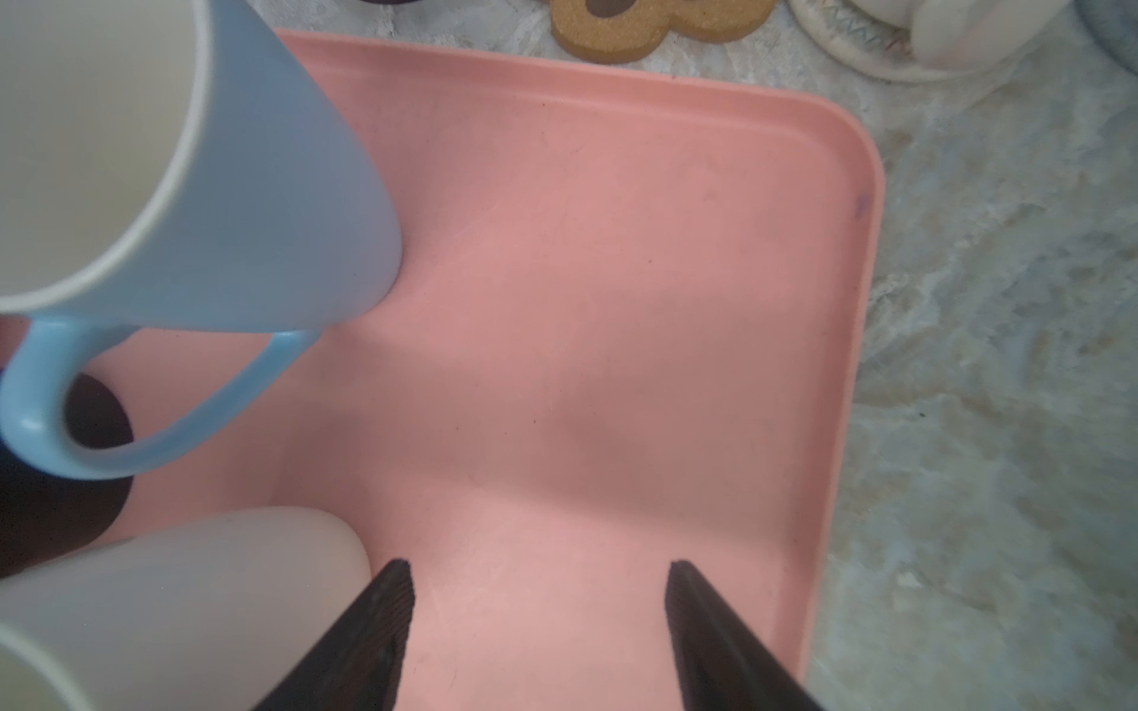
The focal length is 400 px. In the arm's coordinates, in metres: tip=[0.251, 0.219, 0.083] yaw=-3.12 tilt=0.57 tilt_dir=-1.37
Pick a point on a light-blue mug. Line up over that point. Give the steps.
Light-blue mug: at (247, 184)
Going straight down, the gripper lands at: (564, 504)
Gap right in the picture: about -0.063 m
Gap up in the picture: about 0.083 m
Picture right, in the arm's axes = (cos(yaw), sin(yaw)) = (cos(-3.12), sin(-3.12)) = (-1.000, -0.022)
Picture up, in the arm's axes = (-sin(yaw), cos(yaw)) = (0.022, -1.000)
Move = gap right * picture right + gap up * picture up = -0.063 * (-1.000, -0.022) + 0.083 * (0.022, -1.000) = (0.065, -0.082) m
Goal = tip + move = (0.251, 0.219) + (0.065, -0.082) = (0.316, 0.137) m
Length of the move = sqrt(0.065^2 + (-0.082)^2) = 0.105 m
Lined up before moving (within 0.02 m)? 0.105 >= 0.02, so no
